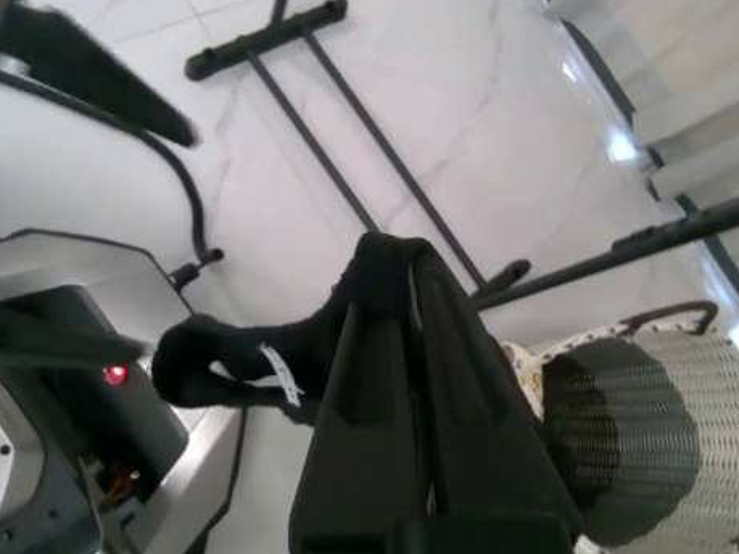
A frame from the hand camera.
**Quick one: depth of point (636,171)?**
142.6 centimetres

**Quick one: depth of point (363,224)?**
109.6 centimetres

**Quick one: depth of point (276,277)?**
100.7 centimetres

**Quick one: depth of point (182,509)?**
65.2 centimetres

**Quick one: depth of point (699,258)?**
143.1 centimetres

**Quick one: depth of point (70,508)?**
39.7 centimetres

